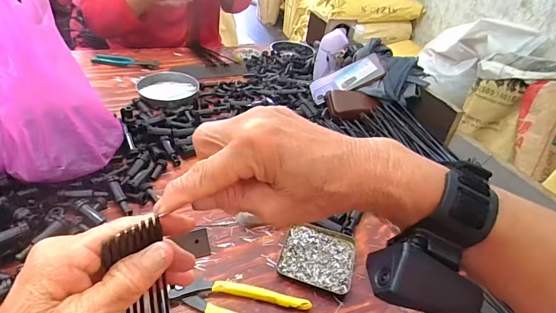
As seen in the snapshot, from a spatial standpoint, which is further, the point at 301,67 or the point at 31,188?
the point at 301,67

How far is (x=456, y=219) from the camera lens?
0.208 meters

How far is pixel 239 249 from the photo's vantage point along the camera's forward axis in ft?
1.565

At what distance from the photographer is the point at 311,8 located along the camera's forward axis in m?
2.295

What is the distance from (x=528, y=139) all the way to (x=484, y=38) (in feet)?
1.567

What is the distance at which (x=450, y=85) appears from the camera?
167.5 cm

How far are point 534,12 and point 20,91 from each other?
1.727 m

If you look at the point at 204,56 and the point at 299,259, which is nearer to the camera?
the point at 299,259

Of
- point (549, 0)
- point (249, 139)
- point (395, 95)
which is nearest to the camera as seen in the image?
point (249, 139)

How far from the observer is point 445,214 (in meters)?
0.211

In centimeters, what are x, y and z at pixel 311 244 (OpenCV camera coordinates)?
(4.7, 12.2, 49.6)

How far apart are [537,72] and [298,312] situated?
1.483m

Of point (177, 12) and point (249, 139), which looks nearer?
point (249, 139)

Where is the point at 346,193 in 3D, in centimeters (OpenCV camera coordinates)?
(4.0, 2.1, 20.7)

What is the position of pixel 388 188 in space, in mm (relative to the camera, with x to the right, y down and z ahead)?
(65, 19, 211)

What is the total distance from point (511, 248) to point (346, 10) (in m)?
2.037

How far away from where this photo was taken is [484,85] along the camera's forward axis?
57.31 inches

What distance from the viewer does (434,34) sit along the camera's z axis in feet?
6.391

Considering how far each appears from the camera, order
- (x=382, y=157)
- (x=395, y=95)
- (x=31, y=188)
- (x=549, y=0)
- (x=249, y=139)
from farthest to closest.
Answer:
1. (x=549, y=0)
2. (x=395, y=95)
3. (x=31, y=188)
4. (x=382, y=157)
5. (x=249, y=139)

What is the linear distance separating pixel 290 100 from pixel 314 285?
0.429 m

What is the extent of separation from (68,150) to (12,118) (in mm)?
77

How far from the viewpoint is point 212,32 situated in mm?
1171

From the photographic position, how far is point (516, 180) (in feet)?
1.773
